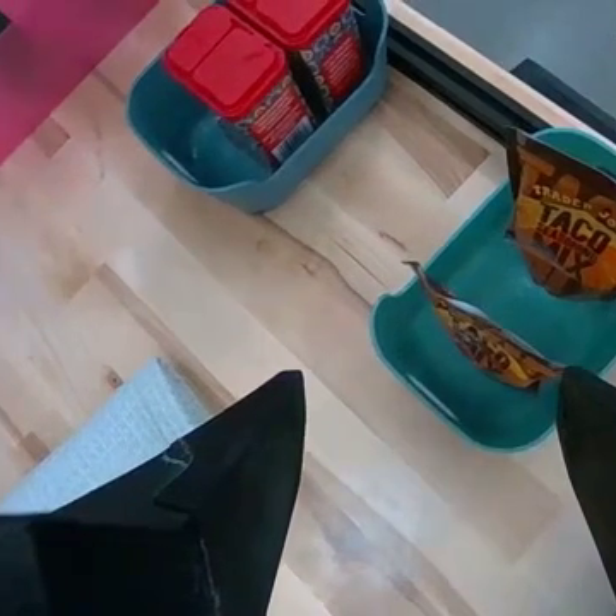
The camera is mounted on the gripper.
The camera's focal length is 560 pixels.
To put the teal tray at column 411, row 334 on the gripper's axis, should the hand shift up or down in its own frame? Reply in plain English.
In the gripper's own frame, pointing straight at the teal tray at column 411, row 334 requires the gripper to move down.
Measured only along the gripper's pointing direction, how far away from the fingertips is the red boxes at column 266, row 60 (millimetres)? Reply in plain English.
The approach depth from the fingertips to the red boxes at column 266, row 60 is about 221 mm.
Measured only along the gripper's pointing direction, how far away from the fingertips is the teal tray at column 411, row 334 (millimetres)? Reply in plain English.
The approach depth from the fingertips to the teal tray at column 411, row 334 is about 204 mm.
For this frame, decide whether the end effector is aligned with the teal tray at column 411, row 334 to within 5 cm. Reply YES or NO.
NO
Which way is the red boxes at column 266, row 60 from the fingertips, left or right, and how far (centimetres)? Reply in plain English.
Lining my fingers up with the red boxes at column 266, row 60 takes a sideways move of 7.6 cm left.
